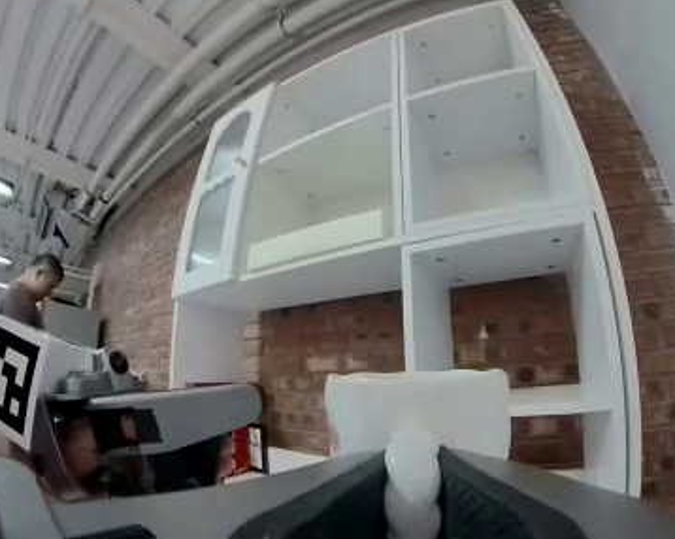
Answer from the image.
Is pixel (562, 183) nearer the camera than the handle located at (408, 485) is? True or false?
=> False
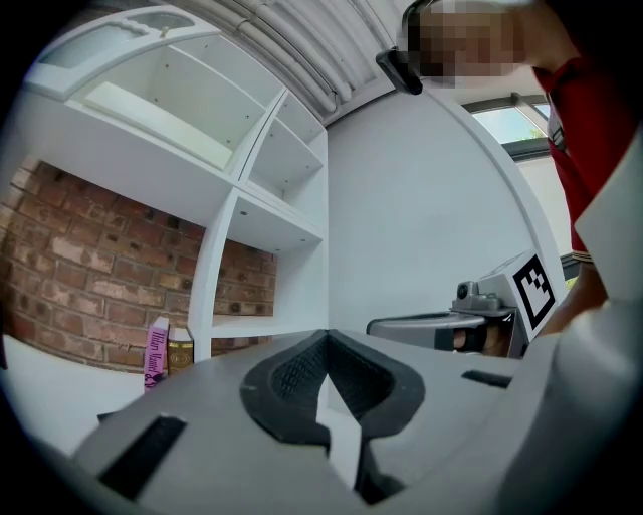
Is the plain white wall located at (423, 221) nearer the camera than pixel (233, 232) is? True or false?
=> False
